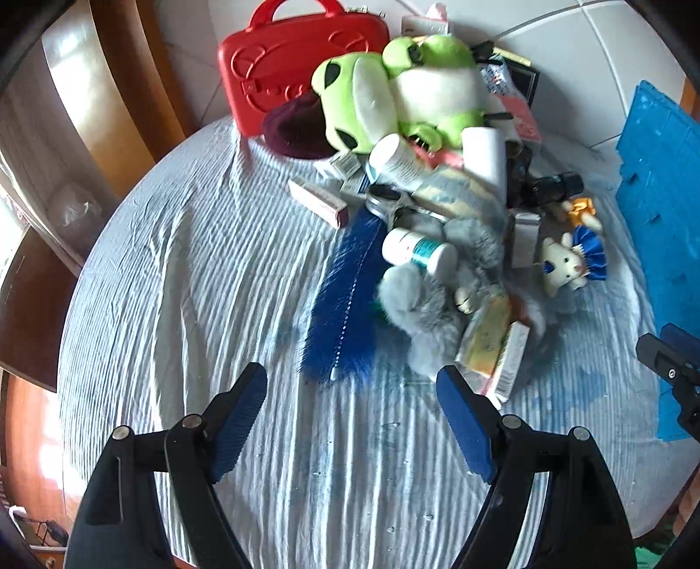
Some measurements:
camera depth of the white pill bottle at (418, 252) (cm) = 20.1
viewer distance to the blue fuzzy brush at (350, 298) (cm) = 24.4
pixel (360, 82) → the white pill bottle at (418, 252) length (cm) = 19.0
farther from lens, the grey furry toy at (429, 307) or the green frog plush at (394, 92) = green frog plush
pixel (360, 82) z distance from camera (cm) = 21.2
pixel (231, 261) camera distance (cm) = 30.1
